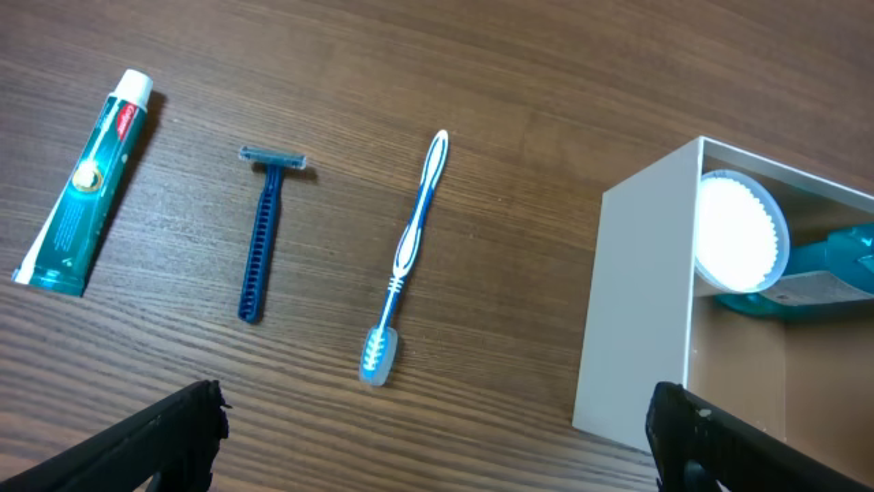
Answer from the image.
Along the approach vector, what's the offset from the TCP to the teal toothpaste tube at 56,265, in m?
0.156 metres

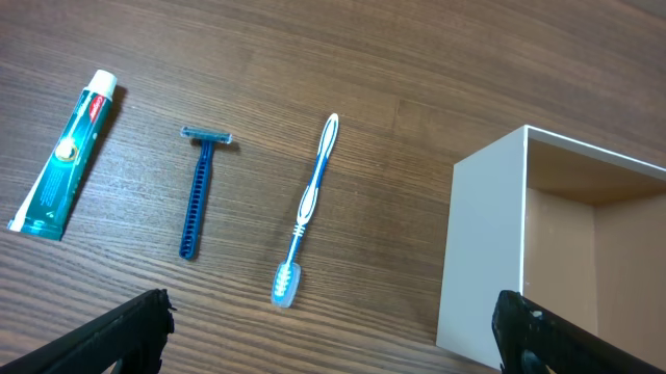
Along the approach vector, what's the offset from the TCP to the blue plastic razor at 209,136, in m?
0.214 metres

